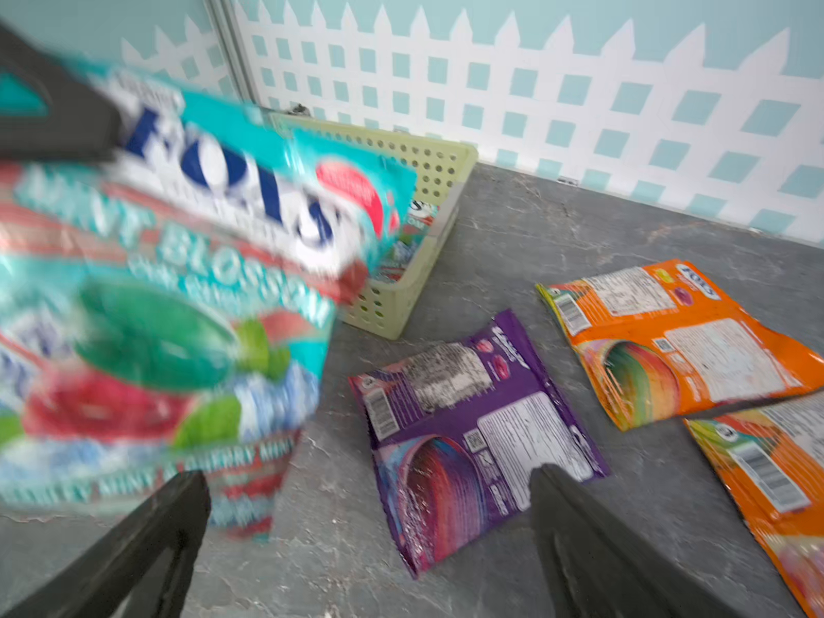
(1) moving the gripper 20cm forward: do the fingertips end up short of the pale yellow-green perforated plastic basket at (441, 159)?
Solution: yes
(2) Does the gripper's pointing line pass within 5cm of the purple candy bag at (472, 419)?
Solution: no
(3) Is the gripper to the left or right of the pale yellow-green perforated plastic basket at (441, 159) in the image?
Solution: left
